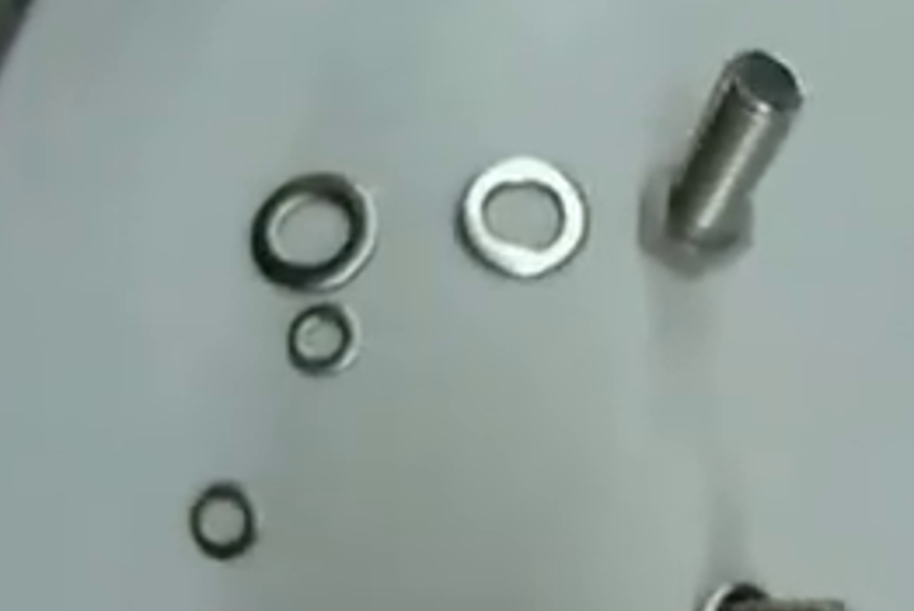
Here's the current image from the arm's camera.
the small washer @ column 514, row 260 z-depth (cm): 19.4
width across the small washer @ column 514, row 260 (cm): 3.3
